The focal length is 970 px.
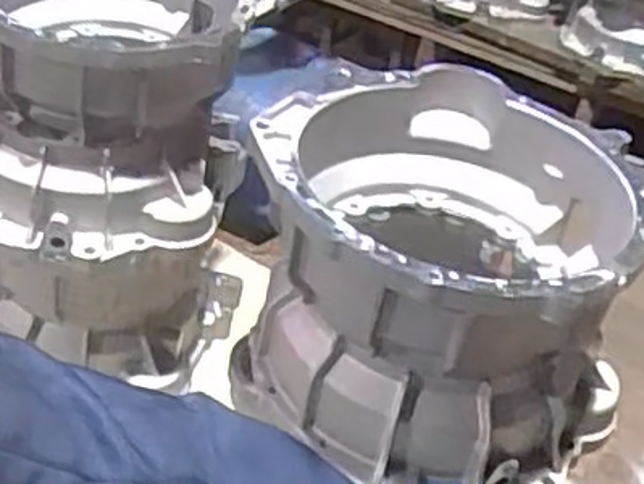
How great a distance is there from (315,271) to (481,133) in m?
0.28

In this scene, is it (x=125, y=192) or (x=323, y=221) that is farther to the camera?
(x=125, y=192)

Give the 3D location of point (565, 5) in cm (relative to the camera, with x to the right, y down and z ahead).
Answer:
(57.2, -55.9, 233.9)

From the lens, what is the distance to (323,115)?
98.5cm

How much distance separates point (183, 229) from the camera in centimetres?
105.8

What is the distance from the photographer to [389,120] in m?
0.99

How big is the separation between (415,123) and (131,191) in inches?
12.01

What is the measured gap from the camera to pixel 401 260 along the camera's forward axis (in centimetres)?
72.7

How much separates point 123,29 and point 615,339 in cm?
83.7

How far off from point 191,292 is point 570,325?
2.065ft

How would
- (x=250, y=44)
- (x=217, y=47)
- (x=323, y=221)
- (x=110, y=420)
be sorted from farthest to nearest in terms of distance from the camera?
(x=250, y=44) > (x=217, y=47) > (x=323, y=221) > (x=110, y=420)

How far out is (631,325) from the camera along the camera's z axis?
1.49 m

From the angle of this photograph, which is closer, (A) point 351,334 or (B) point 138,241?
(A) point 351,334

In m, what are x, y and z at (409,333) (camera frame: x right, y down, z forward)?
(0.068, 0.071, 0.779)

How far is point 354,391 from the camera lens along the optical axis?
85.1 centimetres

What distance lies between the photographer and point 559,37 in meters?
2.36

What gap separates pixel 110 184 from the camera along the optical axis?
100.6 centimetres

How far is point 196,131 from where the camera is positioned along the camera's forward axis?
1.12 m

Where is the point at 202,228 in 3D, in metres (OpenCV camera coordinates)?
(-0.133, -0.015, 1.073)

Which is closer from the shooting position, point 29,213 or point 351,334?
point 351,334

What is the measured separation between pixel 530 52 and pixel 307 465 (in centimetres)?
210.1

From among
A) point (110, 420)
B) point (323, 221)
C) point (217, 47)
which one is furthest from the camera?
point (217, 47)

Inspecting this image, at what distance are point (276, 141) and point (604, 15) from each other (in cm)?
162.1
